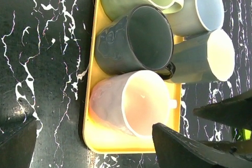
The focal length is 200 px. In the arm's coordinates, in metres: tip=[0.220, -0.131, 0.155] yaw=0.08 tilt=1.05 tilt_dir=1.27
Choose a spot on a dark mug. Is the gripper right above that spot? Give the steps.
Dark mug: at (136, 38)
Going straight down, the gripper lands at: (37, 119)
Gap right in the picture ≈ 0.149 m
Gap up in the picture ≈ 0.135 m
Picture right, in the arm's axes = (cos(yaw), sin(yaw)) = (cos(0.08), sin(0.08)) = (0.997, 0.080)
Picture up, in the arm's axes = (-sin(yaw), cos(yaw)) = (-0.080, 0.997)
Move = gap right × picture right + gap up × picture up = 0.149 × (0.997, 0.080) + 0.135 × (-0.080, 0.997) = (0.138, 0.147) m
Goal = tip + move = (0.220, -0.131) + (0.138, 0.147) = (0.358, 0.016) m
Distance to move = √(0.138² + 0.147²) = 0.202 m
Lined up (within 0.02 m)? 0.202 ≥ 0.02, so no
